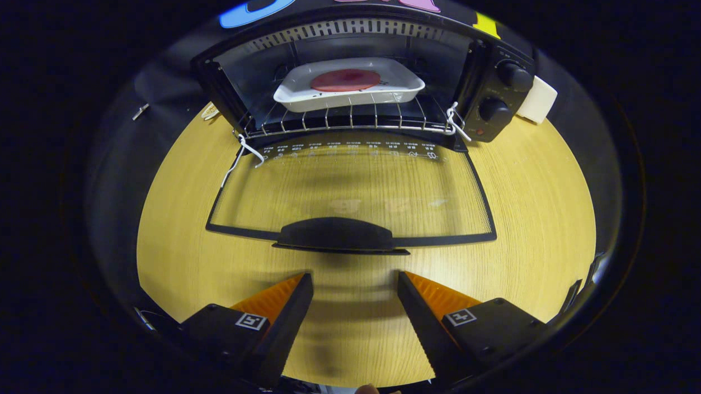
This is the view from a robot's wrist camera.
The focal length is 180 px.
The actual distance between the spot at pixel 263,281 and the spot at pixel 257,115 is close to 22.9 cm.
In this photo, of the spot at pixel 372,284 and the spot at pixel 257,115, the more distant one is the spot at pixel 257,115.
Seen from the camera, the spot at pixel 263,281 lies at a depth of 15.6 cm.
